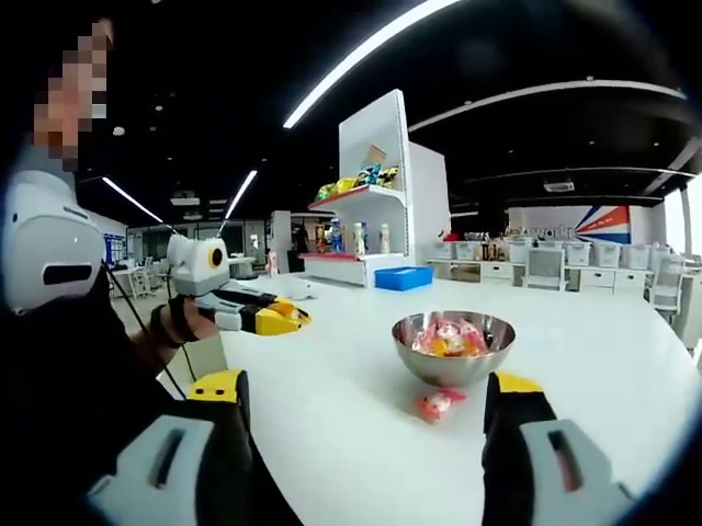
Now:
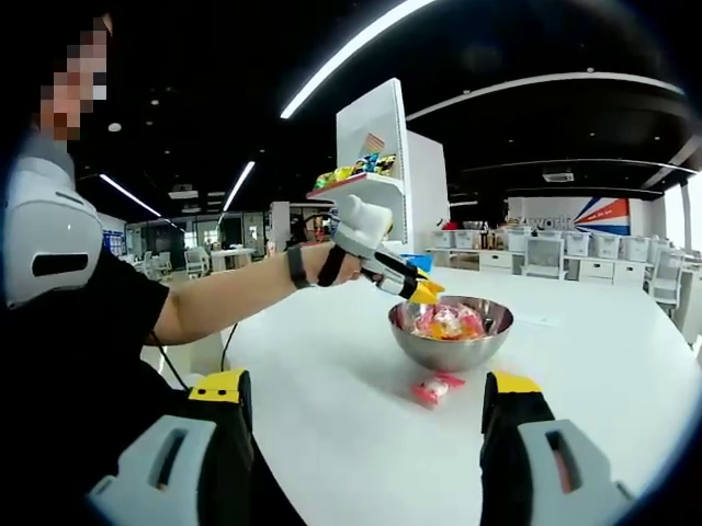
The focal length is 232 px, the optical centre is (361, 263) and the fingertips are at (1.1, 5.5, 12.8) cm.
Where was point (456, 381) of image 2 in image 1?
[458, 396]
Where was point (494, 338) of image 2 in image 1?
[496, 354]
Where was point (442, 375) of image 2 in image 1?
[444, 391]
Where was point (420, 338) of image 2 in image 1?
[423, 354]
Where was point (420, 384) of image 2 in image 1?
[423, 398]
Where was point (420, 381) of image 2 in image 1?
[423, 396]
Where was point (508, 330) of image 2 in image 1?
[510, 346]
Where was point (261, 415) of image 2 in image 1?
[263, 425]
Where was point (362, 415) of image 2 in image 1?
[365, 429]
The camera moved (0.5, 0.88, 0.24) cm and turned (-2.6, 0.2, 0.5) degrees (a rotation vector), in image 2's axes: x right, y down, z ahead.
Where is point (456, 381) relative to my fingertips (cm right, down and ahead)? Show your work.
In image 1: (458, 396)
Lens distortion: too large to triangulate
Depth ≈ 27.8 cm
Right of the camera ≈ 13.5 cm
Down from the camera ≈ 16.8 cm
Offset = (right, down, depth) − fingertips = (13.5, 16.8, 27.8) − (1.1, 5.5, 12.8) = (12.4, 11.3, 15.0) cm
Would closing now pinch that exact spot? no
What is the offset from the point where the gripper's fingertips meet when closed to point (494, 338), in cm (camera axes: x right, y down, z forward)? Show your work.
In image 1: (496, 354)
Lens distortion: too large to triangulate
Depth ≈ 24.2 cm
Right of the camera ≈ 16.4 cm
Down from the camera ≈ 9.2 cm
Offset = (right, down, depth) − fingertips = (16.4, 9.2, 24.2) − (1.1, 5.5, 12.8) = (15.3, 3.7, 11.4) cm
Would closing now pinch that exact spot? no
